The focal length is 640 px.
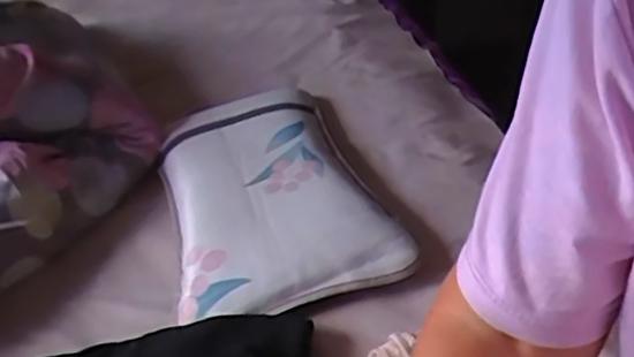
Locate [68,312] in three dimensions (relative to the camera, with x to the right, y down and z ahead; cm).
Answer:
(-27.6, 14.9, 71.4)

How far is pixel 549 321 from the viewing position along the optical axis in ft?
0.951

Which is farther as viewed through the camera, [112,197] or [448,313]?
[112,197]

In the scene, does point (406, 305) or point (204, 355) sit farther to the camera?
point (406, 305)

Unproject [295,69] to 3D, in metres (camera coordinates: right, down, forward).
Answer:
(-0.039, -0.199, 1.172)

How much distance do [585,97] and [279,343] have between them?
40.4cm

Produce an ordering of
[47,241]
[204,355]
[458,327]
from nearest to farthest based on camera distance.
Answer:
[458,327] → [204,355] → [47,241]

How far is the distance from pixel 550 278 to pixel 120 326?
51.5 centimetres

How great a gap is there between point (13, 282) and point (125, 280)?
138mm

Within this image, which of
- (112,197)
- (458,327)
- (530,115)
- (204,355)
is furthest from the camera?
(112,197)

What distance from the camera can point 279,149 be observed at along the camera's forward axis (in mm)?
832

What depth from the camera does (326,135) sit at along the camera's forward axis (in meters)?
0.892

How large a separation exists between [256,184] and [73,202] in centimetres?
25.7

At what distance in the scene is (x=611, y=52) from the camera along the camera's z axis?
229 mm

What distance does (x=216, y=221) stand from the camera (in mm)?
736

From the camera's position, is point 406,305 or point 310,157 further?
point 310,157

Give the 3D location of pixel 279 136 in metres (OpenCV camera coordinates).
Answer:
(-0.050, -0.056, 0.858)

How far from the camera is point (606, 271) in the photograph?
0.273 meters

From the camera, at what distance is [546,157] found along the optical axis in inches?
10.62

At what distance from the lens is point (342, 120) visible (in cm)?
95.8

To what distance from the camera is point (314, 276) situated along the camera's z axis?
65.1cm

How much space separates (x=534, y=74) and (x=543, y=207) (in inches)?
2.29

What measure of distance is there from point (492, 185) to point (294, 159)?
502 mm
